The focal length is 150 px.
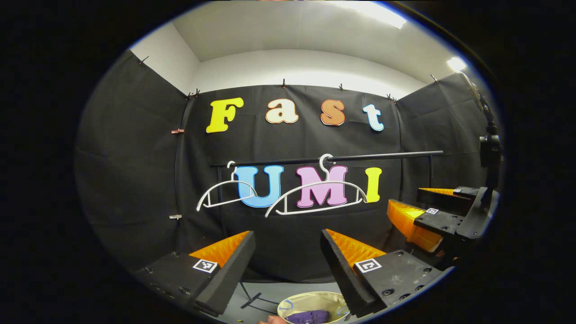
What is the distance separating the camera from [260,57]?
112.8cm

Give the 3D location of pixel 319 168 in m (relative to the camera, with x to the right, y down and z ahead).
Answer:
(0.212, 0.038, 0.935)

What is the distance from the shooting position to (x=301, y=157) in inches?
37.64

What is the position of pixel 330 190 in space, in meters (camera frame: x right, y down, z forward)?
(0.289, 0.204, 0.905)

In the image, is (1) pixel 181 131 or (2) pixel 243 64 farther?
(2) pixel 243 64

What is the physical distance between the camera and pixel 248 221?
88.3 centimetres

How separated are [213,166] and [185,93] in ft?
3.753

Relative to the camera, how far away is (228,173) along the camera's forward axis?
0.907 m

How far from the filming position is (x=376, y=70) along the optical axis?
3.570 feet

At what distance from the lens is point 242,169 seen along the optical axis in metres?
0.921

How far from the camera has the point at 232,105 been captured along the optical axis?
3.228 feet

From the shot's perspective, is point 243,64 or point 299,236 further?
point 243,64

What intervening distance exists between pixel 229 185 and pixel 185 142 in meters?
0.543

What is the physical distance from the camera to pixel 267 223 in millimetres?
888

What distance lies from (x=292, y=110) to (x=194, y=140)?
0.795 m

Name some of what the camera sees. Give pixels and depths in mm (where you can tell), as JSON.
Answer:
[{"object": "dark rail", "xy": [329, 159], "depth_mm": 430}, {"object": "hamper", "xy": [288, 303]}]

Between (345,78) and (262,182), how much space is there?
4.286 ft
